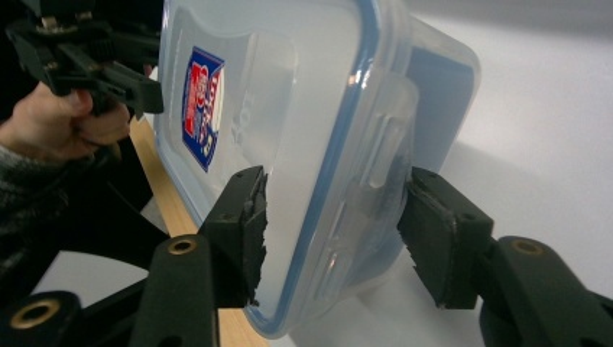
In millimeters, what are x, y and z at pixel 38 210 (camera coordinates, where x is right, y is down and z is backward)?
(-283, 39, -330)

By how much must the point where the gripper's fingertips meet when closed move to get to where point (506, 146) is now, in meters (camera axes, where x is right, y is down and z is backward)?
(0.086, -0.019, -0.035)

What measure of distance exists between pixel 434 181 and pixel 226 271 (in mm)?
61

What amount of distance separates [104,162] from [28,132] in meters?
0.11

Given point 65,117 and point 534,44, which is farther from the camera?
point 65,117

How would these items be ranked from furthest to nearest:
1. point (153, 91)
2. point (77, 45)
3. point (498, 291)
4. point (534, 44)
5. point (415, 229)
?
point (77, 45)
point (153, 91)
point (534, 44)
point (415, 229)
point (498, 291)

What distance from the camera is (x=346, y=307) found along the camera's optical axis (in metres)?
0.16

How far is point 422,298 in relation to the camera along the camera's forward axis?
14.1 centimetres

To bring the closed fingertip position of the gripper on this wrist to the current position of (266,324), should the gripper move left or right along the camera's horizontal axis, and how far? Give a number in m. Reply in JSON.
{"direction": "left", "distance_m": 0.022}

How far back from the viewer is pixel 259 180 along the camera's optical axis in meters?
0.09

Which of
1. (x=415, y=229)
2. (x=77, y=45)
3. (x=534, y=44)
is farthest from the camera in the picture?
(x=77, y=45)

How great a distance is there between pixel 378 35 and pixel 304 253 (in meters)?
0.06

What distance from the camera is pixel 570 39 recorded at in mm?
150

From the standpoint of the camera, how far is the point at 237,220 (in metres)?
0.07

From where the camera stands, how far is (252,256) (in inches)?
2.97

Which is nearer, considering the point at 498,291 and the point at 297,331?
the point at 498,291

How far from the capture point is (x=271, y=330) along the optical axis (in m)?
0.10

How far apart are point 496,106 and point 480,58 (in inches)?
1.32

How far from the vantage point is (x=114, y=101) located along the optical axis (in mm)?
279

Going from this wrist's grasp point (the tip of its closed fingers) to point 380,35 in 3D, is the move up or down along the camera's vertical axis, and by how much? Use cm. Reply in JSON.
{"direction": "up", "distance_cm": 3.7}

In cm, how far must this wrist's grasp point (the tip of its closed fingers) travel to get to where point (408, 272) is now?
6.8

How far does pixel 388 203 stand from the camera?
0.10 metres

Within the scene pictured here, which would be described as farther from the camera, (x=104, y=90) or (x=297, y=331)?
(x=104, y=90)

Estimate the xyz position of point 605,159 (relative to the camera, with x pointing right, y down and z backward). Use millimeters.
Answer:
(119, -5, -124)

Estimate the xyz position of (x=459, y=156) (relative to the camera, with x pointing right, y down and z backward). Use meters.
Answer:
(0.077, -0.008, -0.158)

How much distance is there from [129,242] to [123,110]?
10.26 inches
